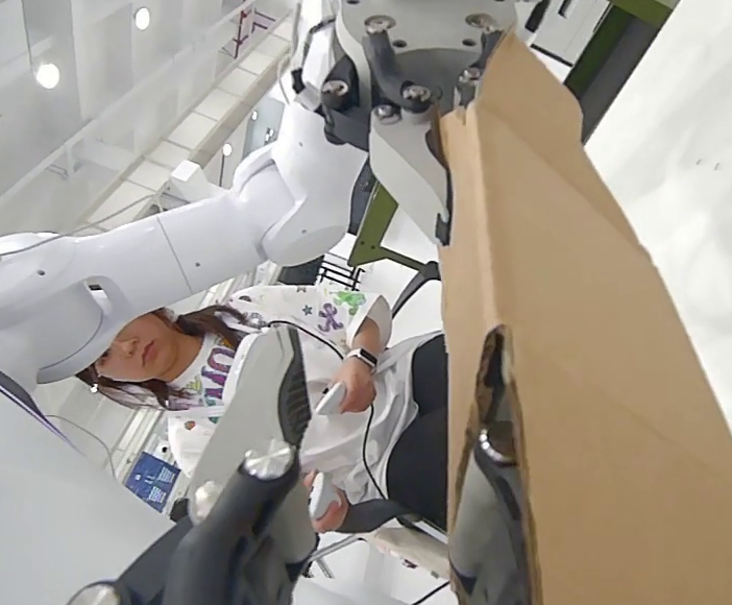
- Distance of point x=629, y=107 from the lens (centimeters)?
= 45.5
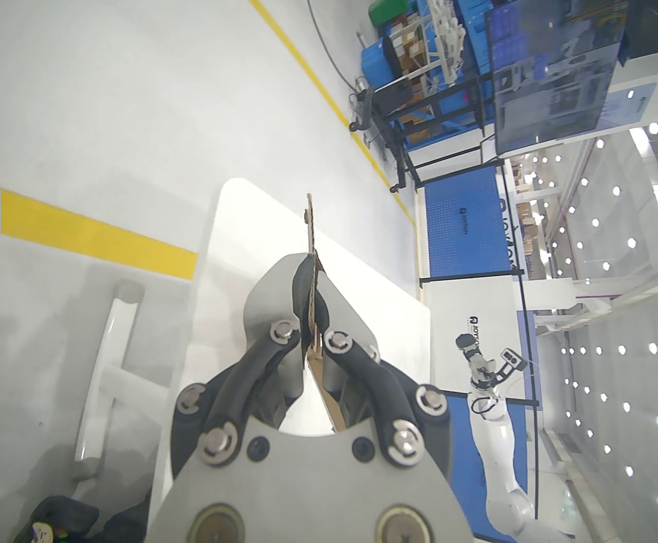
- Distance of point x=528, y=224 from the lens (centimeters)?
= 364.3
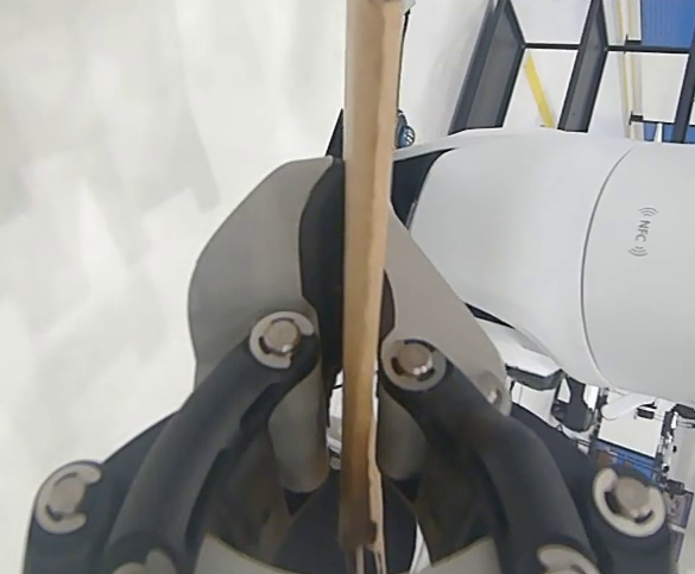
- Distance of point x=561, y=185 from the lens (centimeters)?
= 45.9
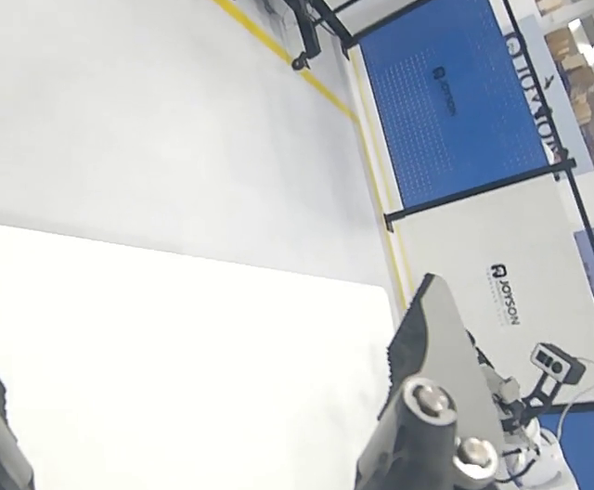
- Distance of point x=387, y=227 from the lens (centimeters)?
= 354.8
